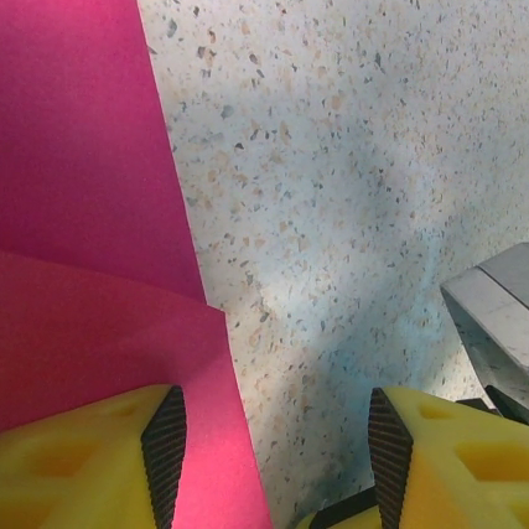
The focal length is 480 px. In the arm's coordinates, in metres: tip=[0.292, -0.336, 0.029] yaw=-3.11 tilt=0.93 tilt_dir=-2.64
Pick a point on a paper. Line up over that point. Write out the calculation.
Paper: pixel (20, 138)
Going straight down, the gripper lands at: (204, 379)
Error right in the image ≈ -0.037 m
Error up in the image ≈ 0.050 m
Image right, in the arm's axes = (cos(yaw), sin(yaw)) = (cos(-3.11), sin(-3.11)) = (-1.000, -0.032)
Image up, in the arm's axes = (-sin(yaw), cos(yaw)) = (0.032, -1.000)
Move = error right × image right + error up × image up = -0.037 × (-1.000, -0.032) + 0.050 × (0.032, -1.000) = (0.039, -0.049) m
New position = tip + move = (0.292, -0.336) + (0.039, -0.049) = (0.331, -0.385) m
Length of the move = √(0.039² + (-0.049)²) = 0.063 m
Already lined up (within 0.02 m)? 0.063 ≥ 0.02, so no
